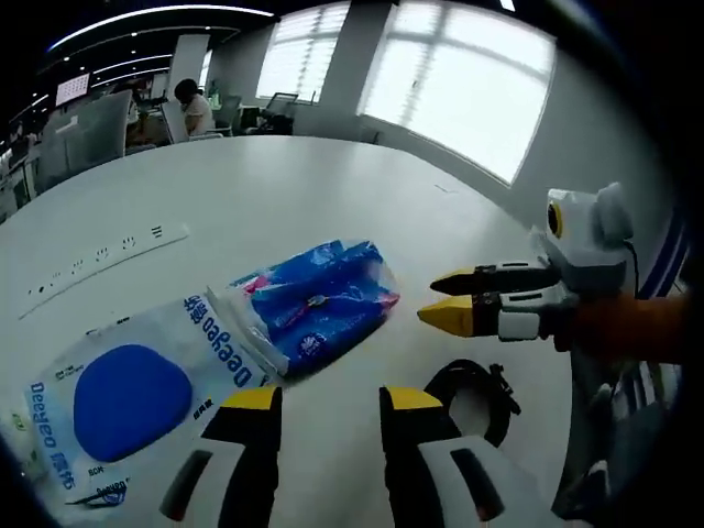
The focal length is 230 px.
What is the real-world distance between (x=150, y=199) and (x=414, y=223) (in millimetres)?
453

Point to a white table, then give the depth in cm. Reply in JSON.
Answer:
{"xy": [330, 187], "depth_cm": 40.0}

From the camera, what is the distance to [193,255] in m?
0.21

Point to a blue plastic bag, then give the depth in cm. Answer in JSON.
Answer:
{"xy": [319, 303], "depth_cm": 17.1}

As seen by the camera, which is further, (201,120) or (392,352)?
(201,120)

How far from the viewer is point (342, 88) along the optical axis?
2.02 m

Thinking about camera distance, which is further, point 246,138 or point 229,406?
point 246,138

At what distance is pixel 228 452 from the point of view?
0.164ft

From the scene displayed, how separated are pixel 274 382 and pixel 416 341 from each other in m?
0.13

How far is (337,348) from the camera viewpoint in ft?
0.55

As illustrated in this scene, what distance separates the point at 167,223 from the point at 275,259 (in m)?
0.17

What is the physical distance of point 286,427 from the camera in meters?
0.13

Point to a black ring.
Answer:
(472, 391)

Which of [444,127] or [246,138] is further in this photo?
[444,127]

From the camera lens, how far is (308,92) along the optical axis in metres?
2.36

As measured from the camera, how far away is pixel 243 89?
2.73 m

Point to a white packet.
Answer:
[131, 391]

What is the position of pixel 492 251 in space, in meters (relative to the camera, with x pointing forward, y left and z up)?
(0.382, -0.287, 0.048)

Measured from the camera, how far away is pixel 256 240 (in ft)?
0.83

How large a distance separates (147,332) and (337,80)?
9.708ft

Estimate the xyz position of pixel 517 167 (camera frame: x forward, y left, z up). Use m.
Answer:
(1.254, -1.323, 0.824)
